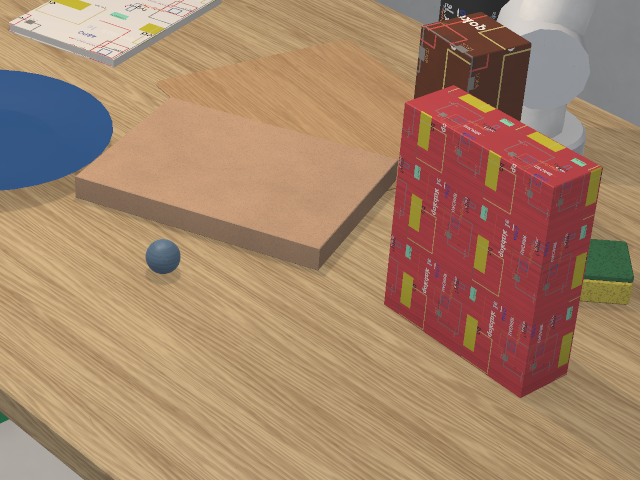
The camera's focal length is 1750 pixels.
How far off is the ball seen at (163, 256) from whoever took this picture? 1.56 meters or so.
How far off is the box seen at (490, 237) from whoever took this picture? 1.42 meters or so.
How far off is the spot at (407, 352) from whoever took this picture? 1.50 meters or so.
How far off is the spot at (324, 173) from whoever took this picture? 1.70 meters or so.
